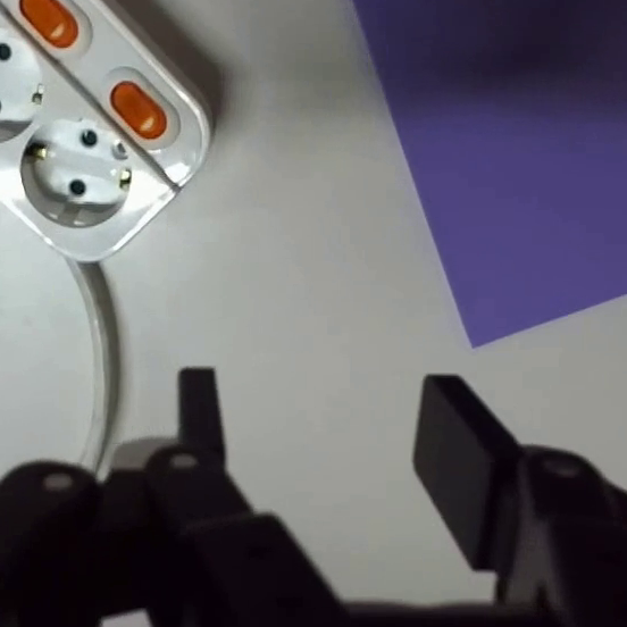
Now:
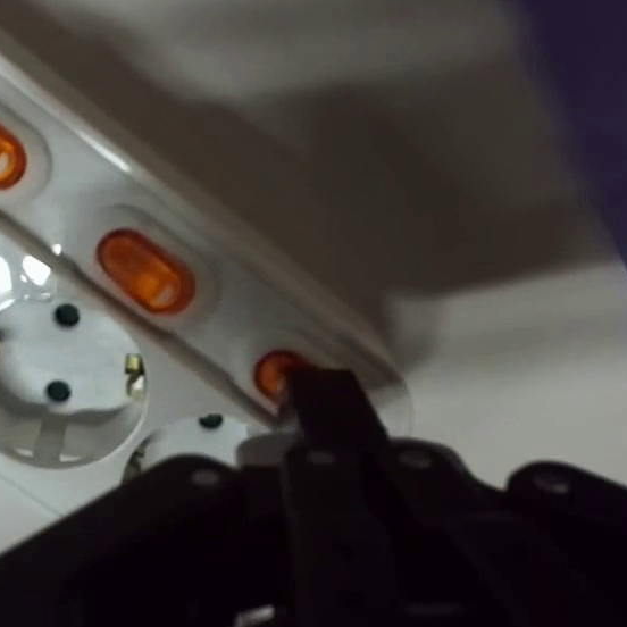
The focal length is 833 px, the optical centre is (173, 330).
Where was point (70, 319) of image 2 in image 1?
[4, 55]
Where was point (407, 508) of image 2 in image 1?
on the gripper
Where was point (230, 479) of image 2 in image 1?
on the gripper
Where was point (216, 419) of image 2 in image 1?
[91, 138]
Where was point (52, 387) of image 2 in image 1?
out of view
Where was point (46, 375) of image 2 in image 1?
out of view
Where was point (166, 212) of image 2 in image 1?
out of view
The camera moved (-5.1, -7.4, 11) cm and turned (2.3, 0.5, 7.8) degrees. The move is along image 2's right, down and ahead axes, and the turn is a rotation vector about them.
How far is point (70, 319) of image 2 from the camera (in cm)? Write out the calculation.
Match in image 1: (4, 55)
Lens distortion: small
Without the rotation = (4, 55) rotated by (-2.3, -0.5, -7.8) degrees = (-35, 117)
Disparity in y = 117 - 319 = -202 px
Pixels from centre = 117 - 330 = -213 px
Depth = (focal length * move down - pixels from centre * move ahead) / disparity = (833 * (-7.4) - (-213) * 11) / (-202) = (-6164.2 - (-2343)) / (-202) = -3821.2 / (-202) = 18.9 cm
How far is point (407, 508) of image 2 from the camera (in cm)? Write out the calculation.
Match in image 1: it moves with the camera, so can't triangulate
Depth by eye ~ 11.6 cm
